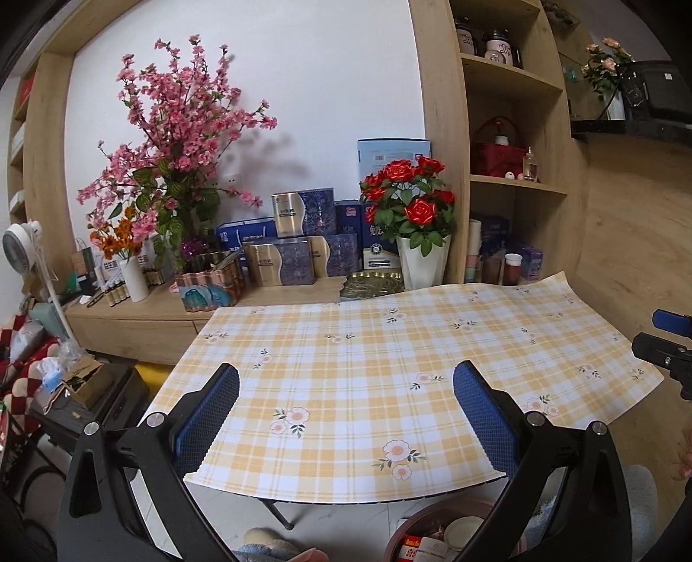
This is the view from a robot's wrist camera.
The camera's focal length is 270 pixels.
- Give an estimate of the distance between the surface at (507, 422) and the surface at (514, 144).
A. 1.78 meters B. 1.22 meters C. 0.83 meters D. 2.60 meters
- B
- I need to know which of the surface at (179, 326) and the surface at (258, 356) is farther from the camera.
A. the surface at (258, 356) B. the surface at (179, 326)
- B
- How far does the surface at (473, 109) lie from the point of view of this shot?
A. 0.80 meters B. 0.40 meters
- A
- Give me the range from the camera to the surface at (498, 338).
A. 0.54 meters B. 1.04 meters
- A
- how far is it the surface at (179, 326) to the surface at (473, 109)
A. 0.75 meters B. 0.39 meters C. 1.41 meters D. 0.21 meters
- C
- Is the surface at (507, 422) or the surface at (134, 192) the nearer one?
A. the surface at (507, 422) B. the surface at (134, 192)
- A
- Find out if the surface at (514, 144) is farther than 0.4 meters from the camera
A. No B. Yes
- B
